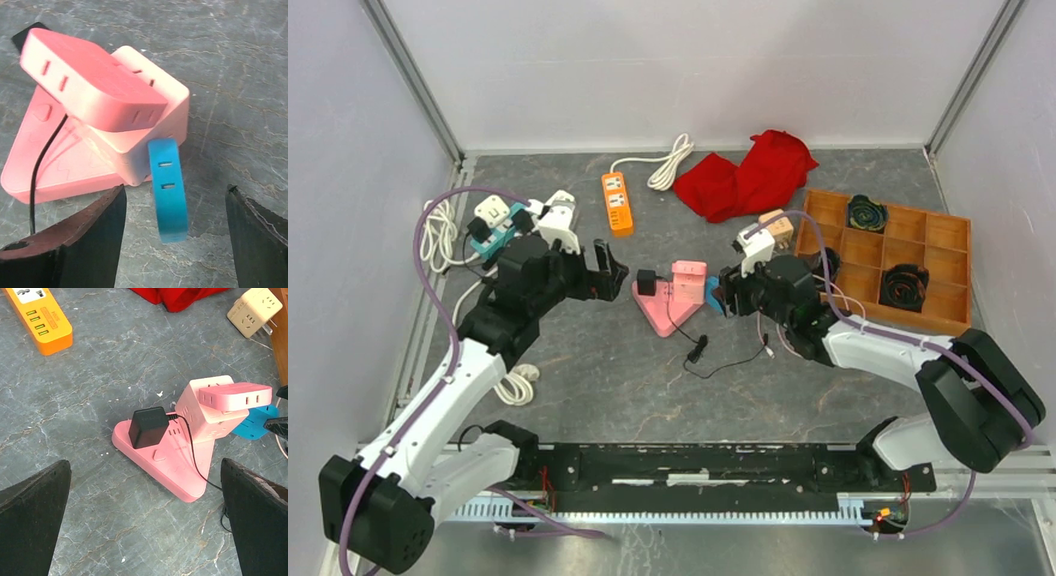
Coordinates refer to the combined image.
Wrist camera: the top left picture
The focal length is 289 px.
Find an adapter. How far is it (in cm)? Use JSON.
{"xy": [167, 191], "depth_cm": 15.1}
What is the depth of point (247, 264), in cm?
10.4
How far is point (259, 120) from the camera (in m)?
0.25
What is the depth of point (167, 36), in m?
0.29
